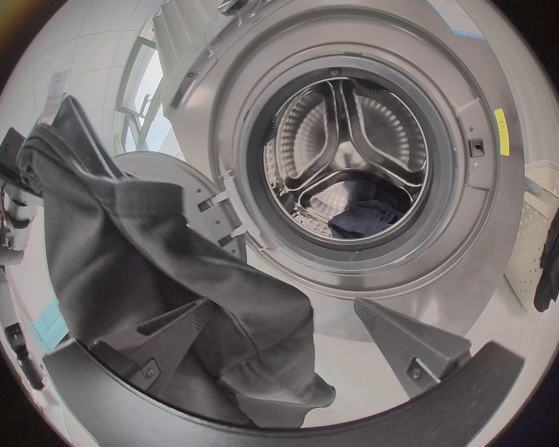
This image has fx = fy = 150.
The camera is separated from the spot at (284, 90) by 16.3 centimetres.
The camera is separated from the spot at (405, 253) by 17.5 centimetres.
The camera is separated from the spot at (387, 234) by 24.1 centimetres.
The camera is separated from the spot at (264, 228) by 29.3 centimetres.
